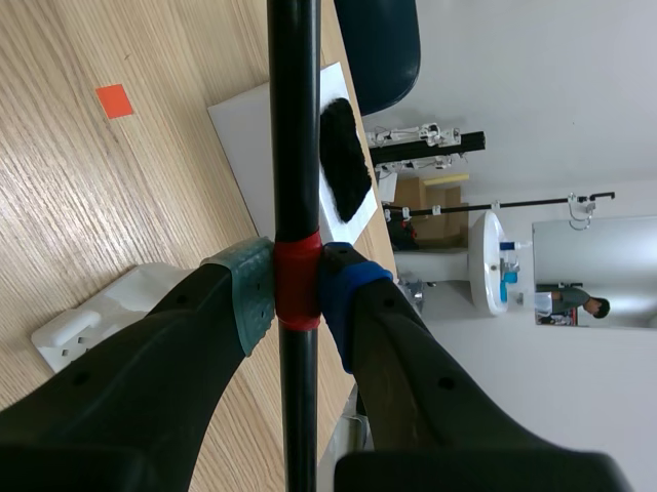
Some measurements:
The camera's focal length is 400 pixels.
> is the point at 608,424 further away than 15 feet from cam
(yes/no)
No.
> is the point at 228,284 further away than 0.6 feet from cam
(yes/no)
No.
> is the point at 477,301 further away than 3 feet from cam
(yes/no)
Yes.
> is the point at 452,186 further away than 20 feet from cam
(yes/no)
No.
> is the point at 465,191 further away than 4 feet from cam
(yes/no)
Yes.
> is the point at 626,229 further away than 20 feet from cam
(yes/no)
No.
